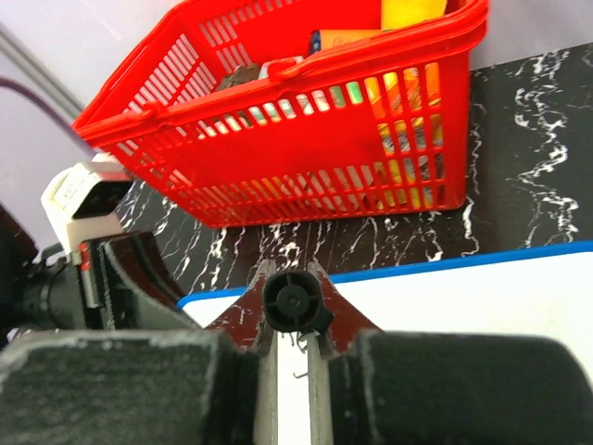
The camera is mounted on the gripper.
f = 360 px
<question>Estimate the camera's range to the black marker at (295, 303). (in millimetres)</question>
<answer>Maybe 85 mm.</answer>
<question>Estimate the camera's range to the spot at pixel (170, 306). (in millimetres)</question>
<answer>Maybe 281 mm.</answer>
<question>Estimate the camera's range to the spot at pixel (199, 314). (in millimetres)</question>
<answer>Maybe 281 mm.</answer>
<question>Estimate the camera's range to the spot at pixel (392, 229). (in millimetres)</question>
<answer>Maybe 448 mm.</answer>
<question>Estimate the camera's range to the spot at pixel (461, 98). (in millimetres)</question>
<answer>Maybe 285 mm.</answer>
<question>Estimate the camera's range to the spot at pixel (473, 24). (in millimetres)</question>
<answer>Maybe 228 mm.</answer>
